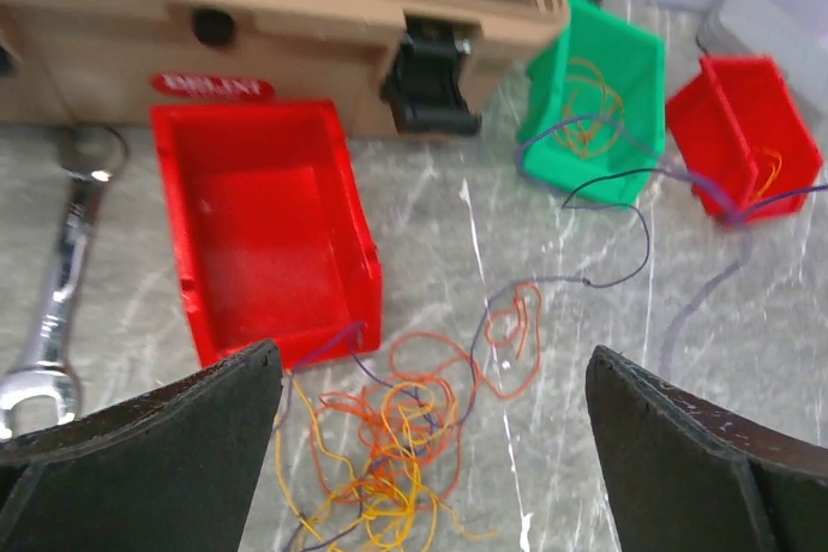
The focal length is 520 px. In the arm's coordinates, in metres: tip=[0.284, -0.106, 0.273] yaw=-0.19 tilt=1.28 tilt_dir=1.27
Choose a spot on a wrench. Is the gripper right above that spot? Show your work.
Wrench: pixel (55, 312)
Going straight down, the gripper lands at: (320, 436)
Error right in the picture ≈ -0.181 m
Error up in the picture ≈ 0.070 m
Picture right, in the arm's axes = (cos(yaw), sin(yaw)) = (cos(-0.19), sin(-0.19)) = (0.982, -0.189)
Picture up, in the arm's axes = (-sin(yaw), cos(yaw)) = (0.189, 0.982)
Move = error right × picture right + error up × picture up = -0.181 × (0.982, -0.189) + 0.070 × (0.189, 0.982) = (-0.165, 0.103) m
Target = tip + move = (0.284, -0.106) + (-0.165, 0.103) = (0.119, -0.003) m
Length of the move = √((-0.165)² + 0.103²) = 0.195 m
Lined up (within 0.02 m)? 0.195 ≥ 0.02, so no
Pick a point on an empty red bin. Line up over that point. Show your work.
Empty red bin: pixel (259, 240)
Going straight down, the gripper lands at: (320, 436)
Error right in the picture ≈ -0.062 m
Error up in the picture ≈ 0.144 m
Picture right, in the arm's axes = (cos(yaw), sin(yaw)) = (cos(-0.19), sin(-0.19)) = (0.982, -0.189)
Picture up, in the arm's axes = (-sin(yaw), cos(yaw)) = (0.189, 0.982)
Move = error right × picture right + error up × picture up = -0.062 × (0.982, -0.189) + 0.144 × (0.189, 0.982) = (-0.034, 0.153) m
Target = tip + move = (0.284, -0.106) + (-0.034, 0.153) = (0.250, 0.047) m
Length of the move = √((-0.034)² + 0.153²) = 0.157 m
Lined up before the move (within 0.02 m)? 0.157 ≥ 0.02, so no
